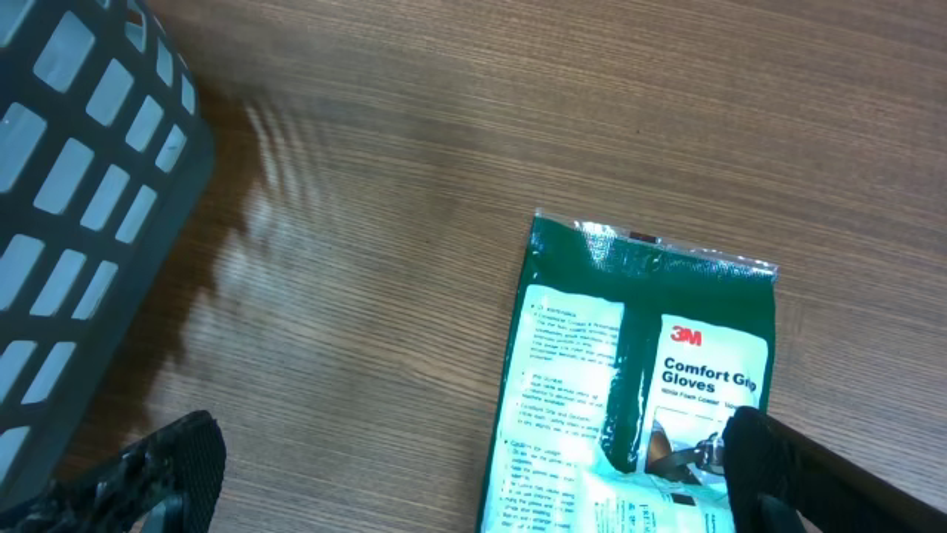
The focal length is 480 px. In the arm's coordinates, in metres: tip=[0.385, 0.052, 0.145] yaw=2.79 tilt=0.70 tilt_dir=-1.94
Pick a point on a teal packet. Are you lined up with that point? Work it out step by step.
Teal packet: at (642, 341)
Spot straight below the gripper: (466, 407)
Error right in the image: about 0.090 m
Error up in the image: about 0.034 m
Image right, in the arm's axes = (cos(yaw), sin(yaw)) = (cos(2.79), sin(2.79)) = (-0.939, 0.344)
Image up, in the arm's axes = (-sin(yaw), cos(yaw)) = (-0.344, -0.939)
Move = error right * image right + error up * image up = 0.090 * (-0.939, 0.344) + 0.034 * (-0.344, -0.939) = (-0.096, -0.001) m
New position = tip + move = (0.385, 0.052) + (-0.096, -0.001) = (0.289, 0.051) m
Length of the move = sqrt((-0.096)^2 + (-0.001)^2) = 0.096 m
Lined up (within 0.02 m)? 0.096 >= 0.02, so no
